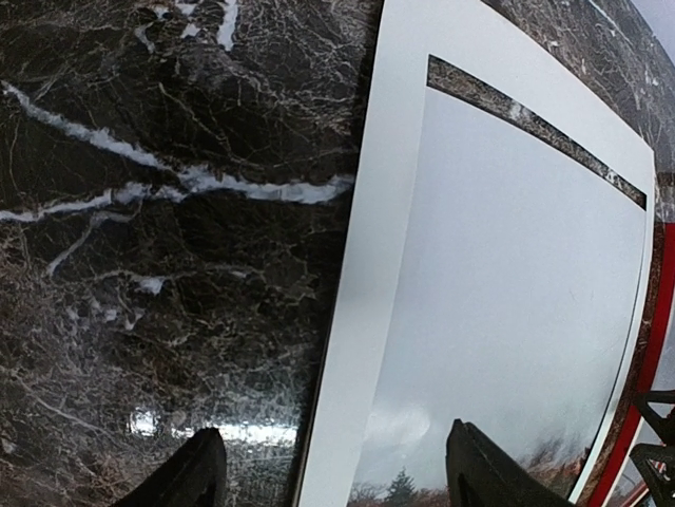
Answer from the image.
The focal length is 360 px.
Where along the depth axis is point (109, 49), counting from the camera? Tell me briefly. Around 10.0 centimetres.
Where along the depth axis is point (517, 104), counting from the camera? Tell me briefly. Around 16.5 centimetres.
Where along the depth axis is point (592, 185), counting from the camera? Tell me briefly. Around 18.7 centimetres.
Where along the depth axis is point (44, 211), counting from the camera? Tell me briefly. Around 9.9 centimetres.
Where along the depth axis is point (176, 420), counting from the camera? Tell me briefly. Around 12.3 centimetres.
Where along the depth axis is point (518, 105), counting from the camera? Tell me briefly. Around 16.6 centimetres.
